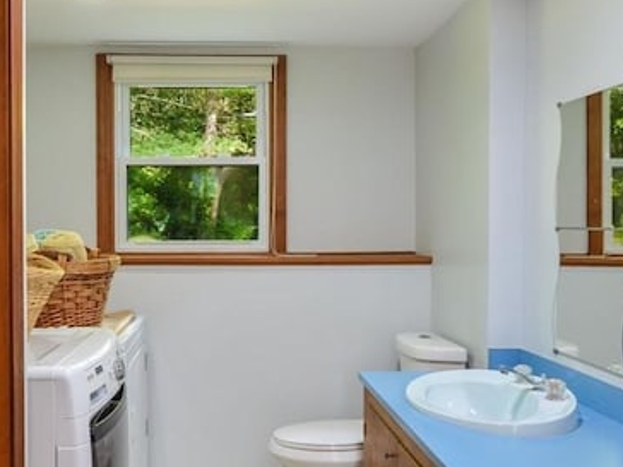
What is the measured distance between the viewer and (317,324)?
334cm

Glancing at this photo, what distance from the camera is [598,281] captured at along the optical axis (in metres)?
2.14

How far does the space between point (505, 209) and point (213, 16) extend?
141cm

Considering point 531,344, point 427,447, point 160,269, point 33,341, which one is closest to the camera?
point 427,447

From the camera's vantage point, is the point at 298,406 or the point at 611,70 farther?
the point at 298,406

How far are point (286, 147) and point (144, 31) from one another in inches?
35.4

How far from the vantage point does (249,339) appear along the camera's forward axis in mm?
3299

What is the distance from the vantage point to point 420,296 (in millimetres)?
3375

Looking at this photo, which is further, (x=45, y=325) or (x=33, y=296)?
(x=45, y=325)

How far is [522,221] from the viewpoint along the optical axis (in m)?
2.61

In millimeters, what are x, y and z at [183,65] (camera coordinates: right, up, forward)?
(-625, 822, 3331)

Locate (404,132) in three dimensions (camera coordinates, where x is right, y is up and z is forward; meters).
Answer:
(0.46, 0.51, 3.58)

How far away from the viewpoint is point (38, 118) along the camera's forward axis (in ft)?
10.7

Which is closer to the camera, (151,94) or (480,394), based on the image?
(480,394)

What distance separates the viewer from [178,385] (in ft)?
10.7

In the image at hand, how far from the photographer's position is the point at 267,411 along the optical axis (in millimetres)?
3328

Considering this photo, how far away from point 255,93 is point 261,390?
1.48 m

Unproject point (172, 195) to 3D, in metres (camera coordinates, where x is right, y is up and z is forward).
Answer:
(-0.71, 0.19, 3.46)

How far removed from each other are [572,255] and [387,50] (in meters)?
1.66

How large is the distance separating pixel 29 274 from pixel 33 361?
26cm

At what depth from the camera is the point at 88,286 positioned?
2.43 metres

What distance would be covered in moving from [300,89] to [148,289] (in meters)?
1.25

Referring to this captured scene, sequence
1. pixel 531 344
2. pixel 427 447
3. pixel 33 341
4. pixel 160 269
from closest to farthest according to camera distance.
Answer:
pixel 427 447, pixel 33 341, pixel 531 344, pixel 160 269
